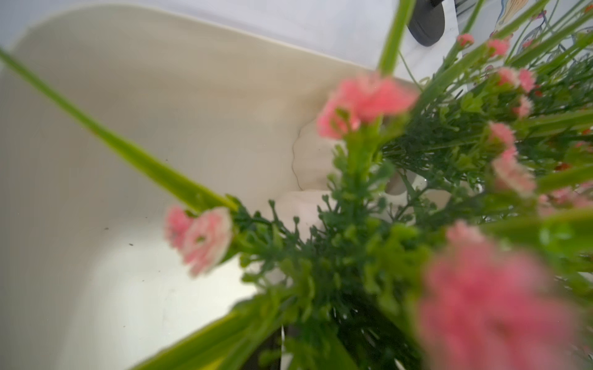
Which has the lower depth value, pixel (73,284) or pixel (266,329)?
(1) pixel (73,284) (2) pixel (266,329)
(2) pixel (266,329)
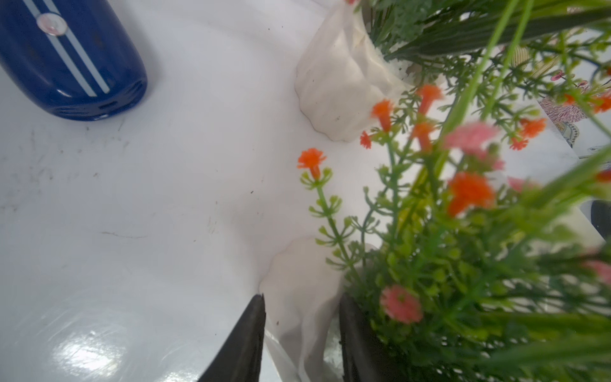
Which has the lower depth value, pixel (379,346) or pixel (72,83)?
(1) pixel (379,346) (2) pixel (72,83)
(1) pixel (379,346)
